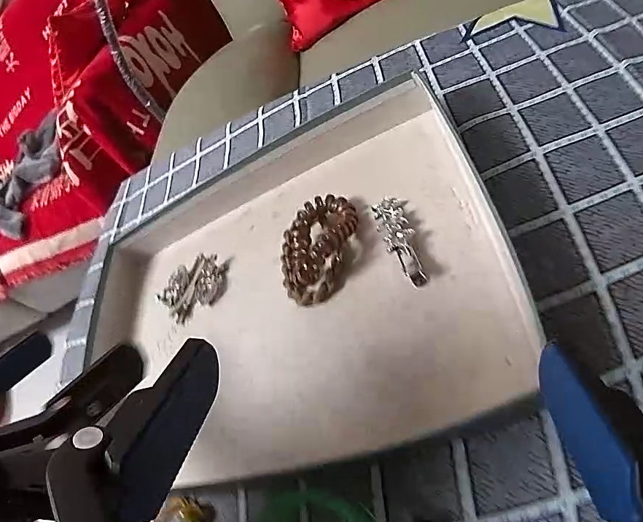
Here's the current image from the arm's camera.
Q: Is the surface at 73,232 or the tray at 491,310 the nearer one? Answer in JSON.
A: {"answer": "tray at 491,310"}
Q: Is the surface at 549,518 or the surface at 252,77 the nearer one? Answer in JSON.
A: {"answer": "surface at 549,518"}
Q: Is the surface at 310,219 or the surface at 3,178 the nearer one? Answer in JSON.
A: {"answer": "surface at 310,219"}
